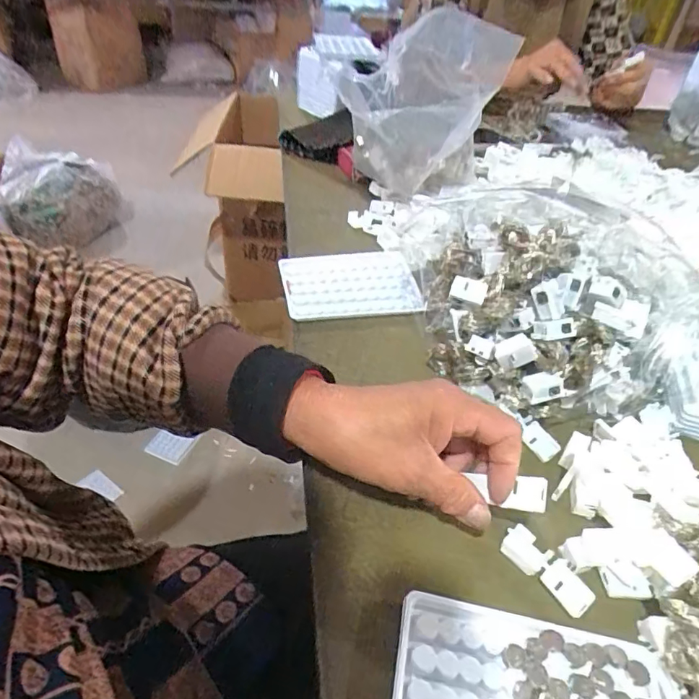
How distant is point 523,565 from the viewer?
11.78 inches

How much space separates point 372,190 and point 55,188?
1.467 m

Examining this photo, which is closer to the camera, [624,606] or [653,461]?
[624,606]

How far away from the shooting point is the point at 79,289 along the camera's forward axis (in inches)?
12.74

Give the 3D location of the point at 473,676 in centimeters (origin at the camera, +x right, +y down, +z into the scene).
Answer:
(6.2, 16.4, 24.9)

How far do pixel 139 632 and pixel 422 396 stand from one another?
265mm

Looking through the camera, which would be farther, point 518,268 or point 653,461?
point 518,268

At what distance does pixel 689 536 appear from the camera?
0.298 m

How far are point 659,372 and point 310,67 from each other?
0.694 metres

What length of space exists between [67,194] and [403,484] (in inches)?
70.73

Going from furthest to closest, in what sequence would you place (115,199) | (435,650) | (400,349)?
(115,199), (400,349), (435,650)

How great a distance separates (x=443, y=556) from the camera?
30.4cm

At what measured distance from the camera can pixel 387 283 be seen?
49.4 cm

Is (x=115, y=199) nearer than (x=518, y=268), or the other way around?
(x=518, y=268)

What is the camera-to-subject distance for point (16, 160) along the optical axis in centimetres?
164.5

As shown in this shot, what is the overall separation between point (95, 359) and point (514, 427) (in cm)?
25.7

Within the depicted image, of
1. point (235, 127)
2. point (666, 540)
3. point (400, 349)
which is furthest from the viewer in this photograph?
point (235, 127)

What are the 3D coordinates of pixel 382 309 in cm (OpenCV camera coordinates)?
(3.0, -3.7, 46.2)

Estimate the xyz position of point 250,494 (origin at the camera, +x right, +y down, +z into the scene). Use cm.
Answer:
(-22.0, 32.3, 110.9)

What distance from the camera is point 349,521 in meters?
0.314

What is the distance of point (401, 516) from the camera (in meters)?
0.320

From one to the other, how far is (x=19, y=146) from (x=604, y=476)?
1961 millimetres

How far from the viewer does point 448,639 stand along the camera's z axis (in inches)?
10.32
